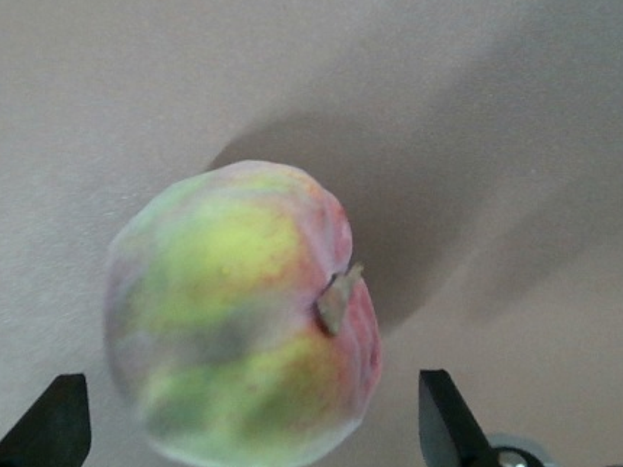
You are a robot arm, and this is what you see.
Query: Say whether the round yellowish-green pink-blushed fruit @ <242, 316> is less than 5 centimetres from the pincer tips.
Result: No
